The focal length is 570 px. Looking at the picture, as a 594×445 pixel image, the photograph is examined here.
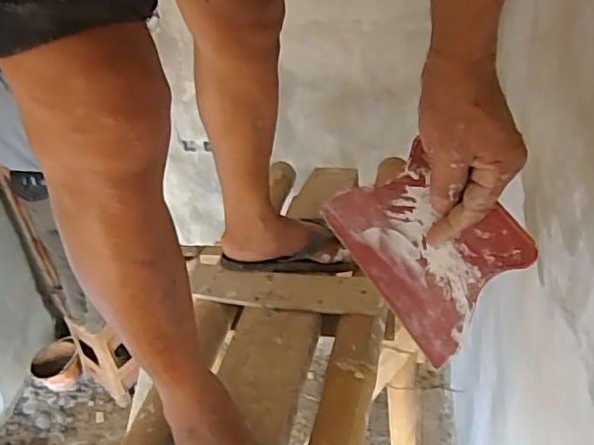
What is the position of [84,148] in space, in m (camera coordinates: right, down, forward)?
(-0.151, -0.053, 0.407)

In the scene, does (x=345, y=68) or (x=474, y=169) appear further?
(x=345, y=68)

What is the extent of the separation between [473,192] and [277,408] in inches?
17.38

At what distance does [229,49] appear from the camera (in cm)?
68.4

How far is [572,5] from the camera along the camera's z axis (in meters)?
0.80

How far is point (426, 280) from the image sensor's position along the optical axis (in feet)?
1.55

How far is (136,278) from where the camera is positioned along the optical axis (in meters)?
0.48

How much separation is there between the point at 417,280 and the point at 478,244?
2.38 inches

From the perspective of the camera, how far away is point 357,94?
7.861 ft

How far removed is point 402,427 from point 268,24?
103.1cm

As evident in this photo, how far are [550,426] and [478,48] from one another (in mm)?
833

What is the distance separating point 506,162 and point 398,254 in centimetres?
12.4

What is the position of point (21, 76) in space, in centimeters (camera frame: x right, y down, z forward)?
(-18.5, -9.8, 38.3)

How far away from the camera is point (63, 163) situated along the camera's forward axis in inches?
16.59

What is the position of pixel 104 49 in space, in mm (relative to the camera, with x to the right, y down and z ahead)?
(-127, -114, 376)

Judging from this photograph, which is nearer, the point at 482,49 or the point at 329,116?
the point at 482,49

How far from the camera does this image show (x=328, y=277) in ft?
3.04

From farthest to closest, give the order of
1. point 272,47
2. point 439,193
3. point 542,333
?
point 542,333 → point 272,47 → point 439,193

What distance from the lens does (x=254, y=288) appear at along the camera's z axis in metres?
0.94

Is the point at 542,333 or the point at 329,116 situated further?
the point at 329,116

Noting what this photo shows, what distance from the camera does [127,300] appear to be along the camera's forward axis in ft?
1.63

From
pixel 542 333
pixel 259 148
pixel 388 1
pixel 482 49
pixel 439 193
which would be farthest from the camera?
pixel 388 1

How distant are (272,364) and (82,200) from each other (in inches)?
17.61
